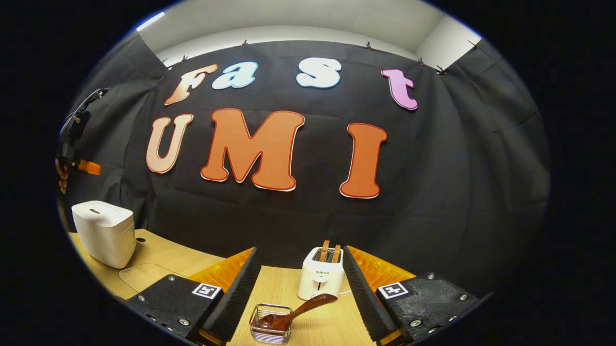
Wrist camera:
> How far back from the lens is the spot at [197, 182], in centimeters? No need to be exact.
Its depth is about 53 centimetres.
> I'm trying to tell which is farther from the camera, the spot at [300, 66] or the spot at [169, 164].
Looks like the spot at [300, 66].
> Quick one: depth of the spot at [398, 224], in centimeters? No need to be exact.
About 56 centimetres from the camera.
